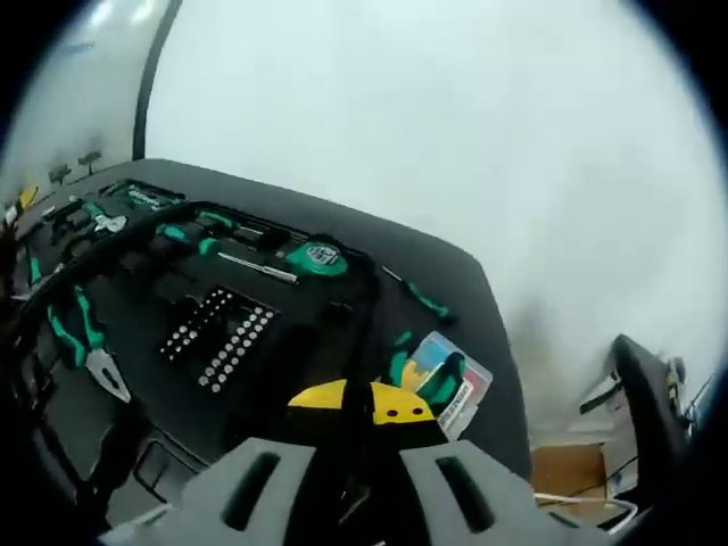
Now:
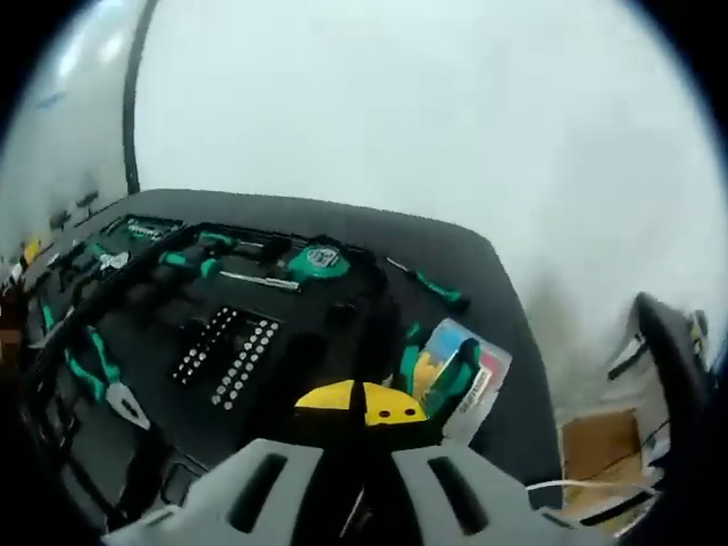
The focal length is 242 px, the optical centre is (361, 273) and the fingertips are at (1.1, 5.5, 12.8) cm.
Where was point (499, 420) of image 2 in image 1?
[477, 434]
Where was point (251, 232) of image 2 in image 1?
[252, 219]
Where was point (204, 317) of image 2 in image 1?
[198, 296]
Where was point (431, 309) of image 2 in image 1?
[421, 321]
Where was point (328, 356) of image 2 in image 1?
[320, 352]
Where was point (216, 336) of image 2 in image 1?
[209, 316]
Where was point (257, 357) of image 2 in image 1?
[250, 343]
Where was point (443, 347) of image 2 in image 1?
[429, 357]
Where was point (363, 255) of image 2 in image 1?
[361, 258]
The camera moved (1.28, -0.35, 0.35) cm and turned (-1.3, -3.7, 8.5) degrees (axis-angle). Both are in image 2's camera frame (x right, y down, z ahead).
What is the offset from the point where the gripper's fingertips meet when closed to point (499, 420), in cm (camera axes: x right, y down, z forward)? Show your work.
Same point in image 1: (477, 434)
Lens distortion: noticeable, but triangulation still works here
With the camera's turn undone = (477, 434) rotated by (1.3, 3.7, -8.5) degrees = (518, 412)
Shift in x = 518 − 499 = 19 px
Pixels from centre = 518 − 361 = 157 px
Depth = (focal length × move right − pixels from centre × move ahead) ÷ shift = (242 × 1.28 − 157 × 0.35) ÷ 19 = (309.76 − 54.95) ÷ 19 = 254.81 ÷ 19 = 13.4 cm
Right of the camera ≈ 10.4 cm
Down from the camera ≈ 11.0 cm
Offset = (right, down, depth) − fingertips = (10.4, 11.0, 13.4) − (1.1, 5.5, 12.8) = (9.3, 5.5, 0.6) cm
Would the fingertips close on that exact spot? no
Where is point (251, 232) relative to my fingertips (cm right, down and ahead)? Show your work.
Same point in image 1: (252, 219)
Lens distortion: small
With the camera's turn undone = (252, 219) rotated by (1.3, 3.7, -8.5) degrees = (263, 230)
Shift in x = 263 − 251 = 12 px
Pixels from centre = 263 − 361 = -98 px
Depth = (focal length × move right − pixels from centre × move ahead) ÷ shift = (242 × 1.28 − (-98) × 0.35) ÷ 12 = (309.76 − (-34.3)) ÷ 12 = 344.06 ÷ 12 = 28.7 cm
Right of the camera ≈ -14.1 cm
Down from the camera ≈ -5.3 cm
Offset = (right, down, depth) − fingertips = (-14.1, -5.3, 28.7) − (1.1, 5.5, 12.8) = (-15.2, -10.8, 15.9) cm
Would the fingertips close on that exact spot? no
